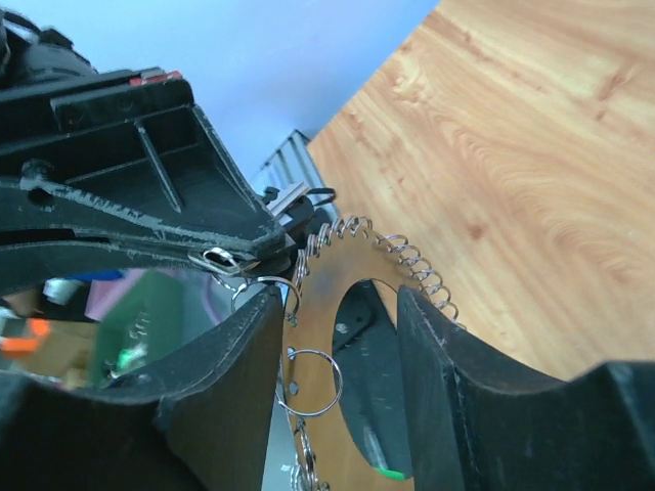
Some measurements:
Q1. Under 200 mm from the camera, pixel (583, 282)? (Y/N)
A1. N.

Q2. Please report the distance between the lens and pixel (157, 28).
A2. ~580 mm.

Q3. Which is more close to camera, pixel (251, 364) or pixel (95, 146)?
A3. Pixel (251, 364).

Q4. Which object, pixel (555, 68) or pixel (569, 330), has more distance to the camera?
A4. Pixel (555, 68).

